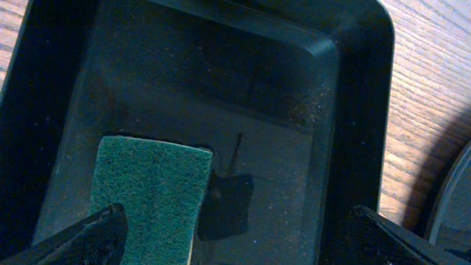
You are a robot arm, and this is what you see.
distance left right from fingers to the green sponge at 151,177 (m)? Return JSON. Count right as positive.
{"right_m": -0.043}
